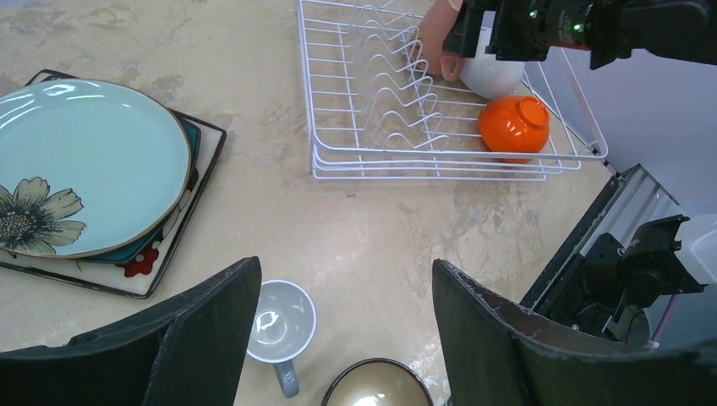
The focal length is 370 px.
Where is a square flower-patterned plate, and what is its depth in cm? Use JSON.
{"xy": [128, 279], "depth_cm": 35.1}
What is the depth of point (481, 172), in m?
0.560
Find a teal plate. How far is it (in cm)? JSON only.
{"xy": [120, 255], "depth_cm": 34.1}
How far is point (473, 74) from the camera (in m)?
0.571
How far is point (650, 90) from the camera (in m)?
0.596
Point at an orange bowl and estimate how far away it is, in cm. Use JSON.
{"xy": [514, 118], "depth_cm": 51.7}
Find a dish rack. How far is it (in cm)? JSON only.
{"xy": [391, 117], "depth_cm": 55.1}
